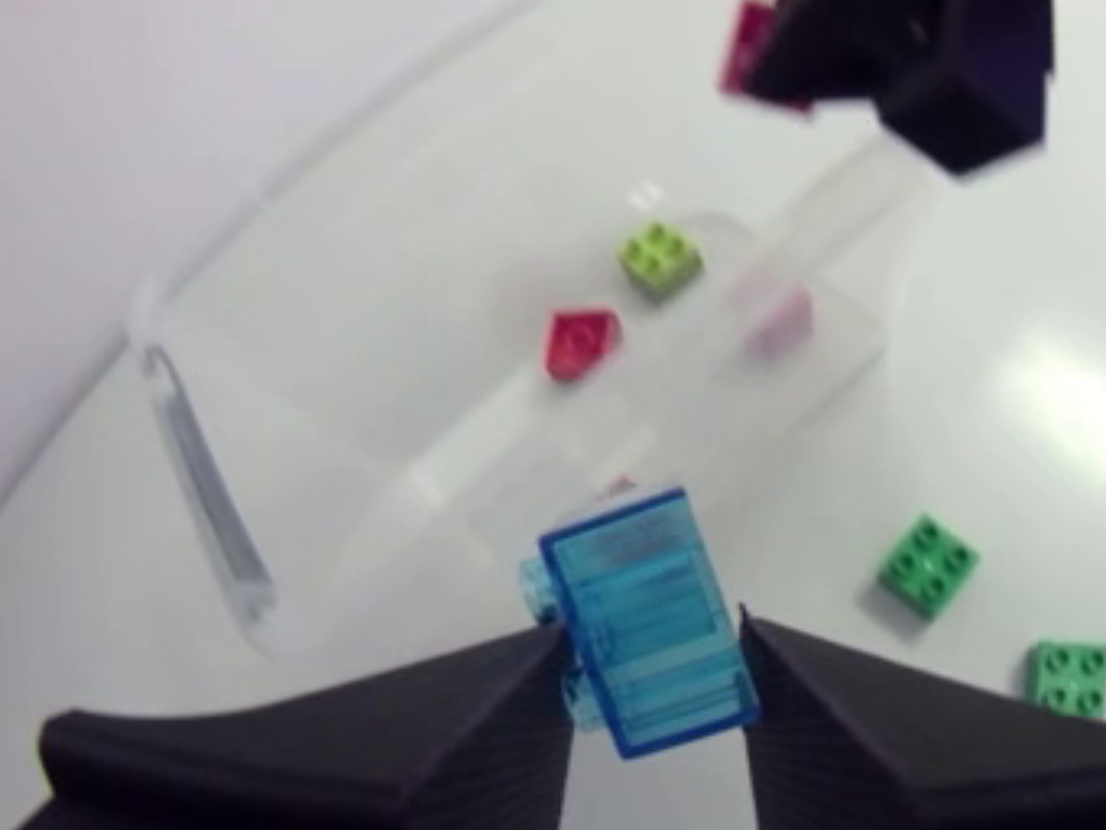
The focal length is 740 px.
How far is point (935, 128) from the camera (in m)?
0.102
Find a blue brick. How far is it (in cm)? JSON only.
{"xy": [647, 601], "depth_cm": 10.0}
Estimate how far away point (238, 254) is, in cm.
49.8
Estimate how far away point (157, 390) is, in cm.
20.9
